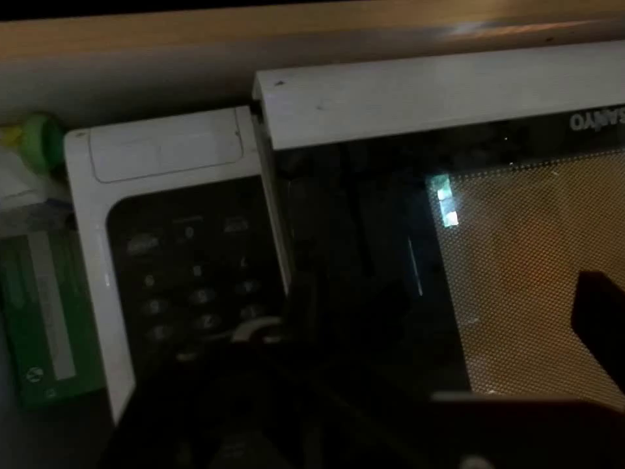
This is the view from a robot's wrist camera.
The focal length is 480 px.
the door located at (x=540, y=247) camera distance:
26 cm
range to the spot at pixel (x=519, y=270):
26 cm
the spot at pixel (x=358, y=163) camera range:
25 cm
depth reading for the green box located at (x=51, y=320):
40 cm
farther from viewpoint the spot at pixel (x=79, y=40) vs the spot at pixel (x=281, y=64):
the spot at pixel (x=281, y=64)
estimated depth of the spot at pixel (x=414, y=47):
27 cm
the spot at pixel (x=124, y=305) camera range:
24 cm
